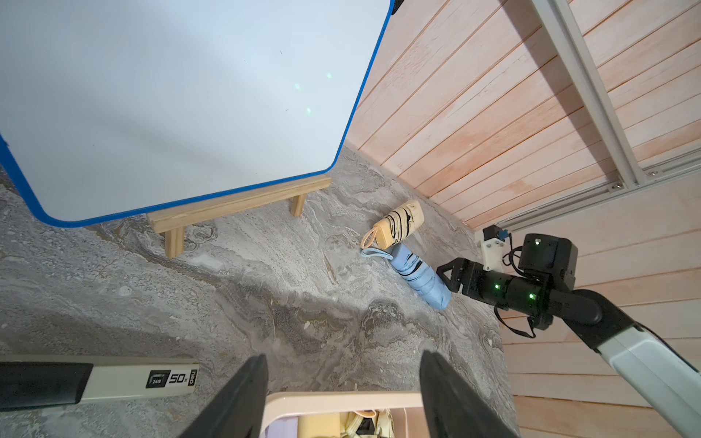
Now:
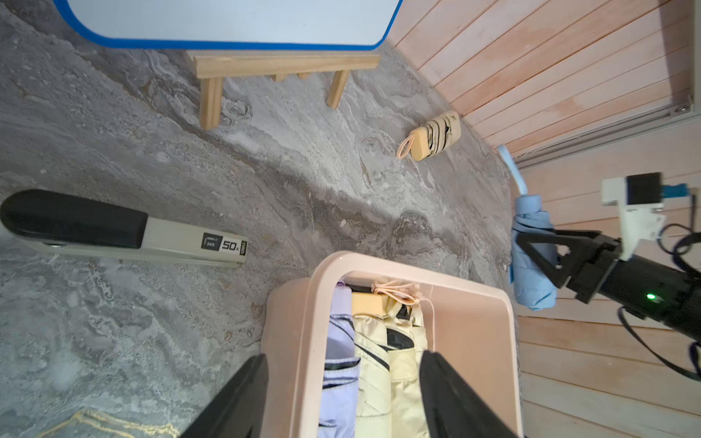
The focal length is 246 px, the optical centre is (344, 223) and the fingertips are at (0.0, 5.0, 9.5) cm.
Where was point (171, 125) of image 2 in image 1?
[137, 259]
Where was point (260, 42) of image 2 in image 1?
[213, 193]
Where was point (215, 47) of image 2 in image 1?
[174, 205]
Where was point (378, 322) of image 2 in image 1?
out of view
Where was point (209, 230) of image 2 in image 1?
[156, 367]
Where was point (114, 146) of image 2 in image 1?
[78, 289]
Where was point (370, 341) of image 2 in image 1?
out of view
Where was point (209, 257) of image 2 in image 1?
[155, 393]
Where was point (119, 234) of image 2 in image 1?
[58, 393]
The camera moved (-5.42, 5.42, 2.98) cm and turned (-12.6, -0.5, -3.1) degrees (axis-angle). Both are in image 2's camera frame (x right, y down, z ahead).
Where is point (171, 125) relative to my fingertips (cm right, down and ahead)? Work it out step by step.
Same point in image 1: (137, 259)
Lens distortion: small, but non-square pixels can throw off triangulation
Depth by eye ≈ 23.7 cm
Right of the camera ≈ -16.7 cm
Down from the camera ≈ -8.9 cm
From the fingertips = (right, down, depth) - fingertips = (-16.7, -8.9, 23.7) - (0.0, 5.0, 9.5) = (-16.7, -13.9, 14.2) cm
Between the fingers? no
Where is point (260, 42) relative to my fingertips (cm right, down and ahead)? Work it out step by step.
Same point in image 1: (213, 193)
Lens distortion: small, but non-square pixels can throw off triangulation
Depth by eye ≈ 20.9 cm
Right of the camera ≈ -7.1 cm
Down from the camera ≈ -14.5 cm
From the fingertips = (right, down, depth) - fingertips = (-7.1, -14.5, 20.9) - (0.0, 5.0, 9.5) = (-7.1, -19.5, 11.4) cm
Between the fingers? no
